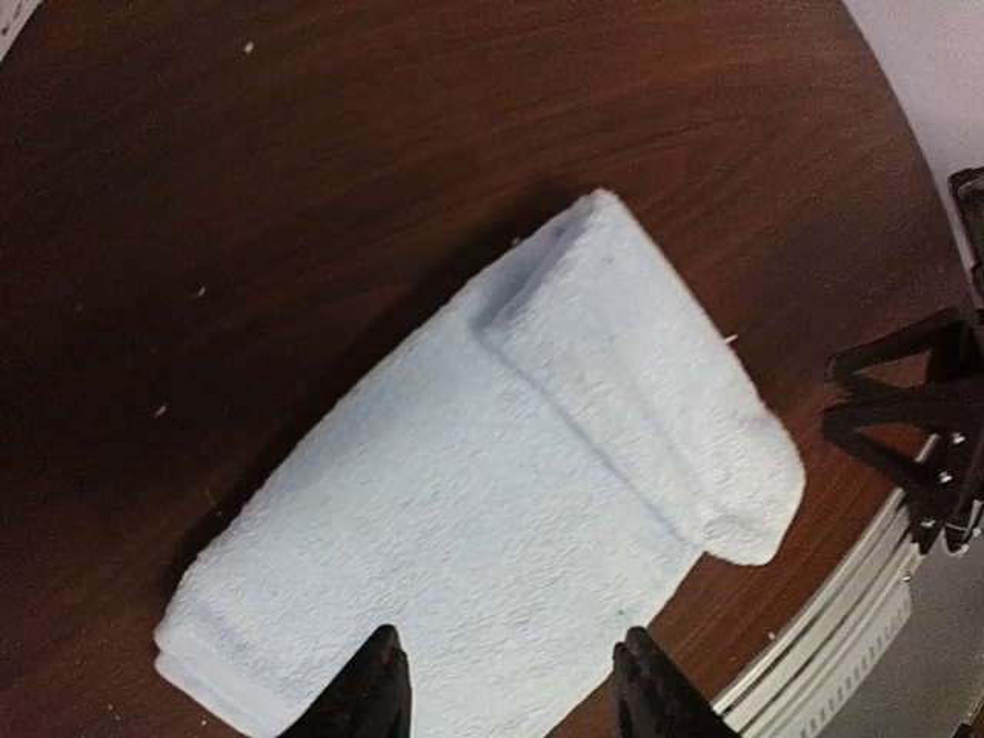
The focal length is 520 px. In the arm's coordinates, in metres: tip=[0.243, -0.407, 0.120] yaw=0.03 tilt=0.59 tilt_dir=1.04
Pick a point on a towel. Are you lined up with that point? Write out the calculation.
Towel: at (462, 523)
Where the gripper would land: (421, 540)
Gap right in the image ≈ 0.016 m
Gap up in the image ≈ 0.006 m
Image right, in the arm's axes = (cos(yaw), sin(yaw)) = (cos(0.03), sin(0.03)) = (1.000, 0.030)
Image up, in the arm's axes = (-sin(yaw), cos(yaw)) = (-0.030, 1.000)
Move = gap right * image right + gap up * image up = 0.016 * (1.000, 0.030) + 0.006 * (-0.030, 1.000) = (0.016, 0.006) m
New position = tip + move = (0.243, -0.407) + (0.016, 0.006) = (0.259, -0.401) m
Length of the move = sqrt(0.016^2 + 0.006^2) = 0.017 m
Lined up (within 0.02 m)? 0.017 < 0.02, so yes
